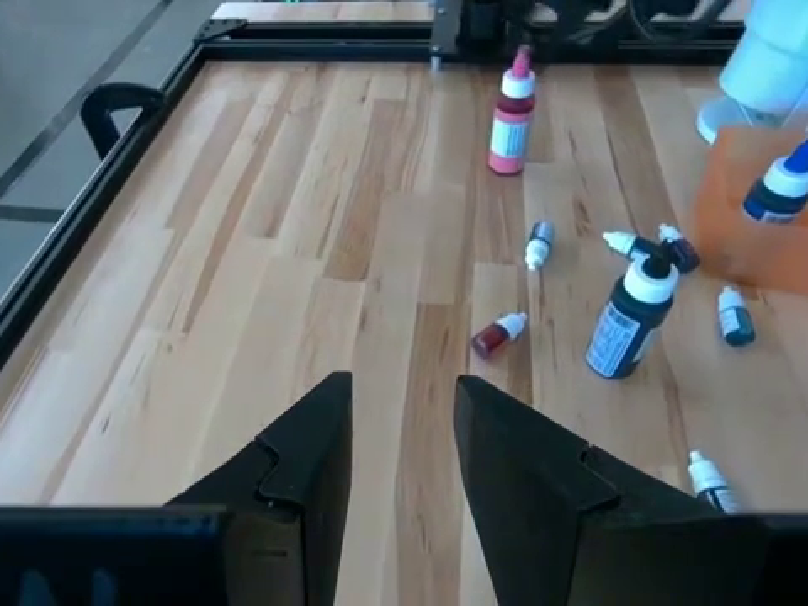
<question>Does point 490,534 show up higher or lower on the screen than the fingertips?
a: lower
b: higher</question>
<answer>a</answer>
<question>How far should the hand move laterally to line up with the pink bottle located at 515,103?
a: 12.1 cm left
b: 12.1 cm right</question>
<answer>b</answer>
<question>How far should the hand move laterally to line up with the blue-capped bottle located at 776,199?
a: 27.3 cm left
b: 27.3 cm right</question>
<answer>b</answer>
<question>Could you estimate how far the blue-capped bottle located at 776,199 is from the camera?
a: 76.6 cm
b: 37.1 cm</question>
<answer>b</answer>
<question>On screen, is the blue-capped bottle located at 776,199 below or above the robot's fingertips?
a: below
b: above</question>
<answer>b</answer>
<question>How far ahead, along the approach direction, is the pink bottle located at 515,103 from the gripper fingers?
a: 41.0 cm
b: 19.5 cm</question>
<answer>a</answer>
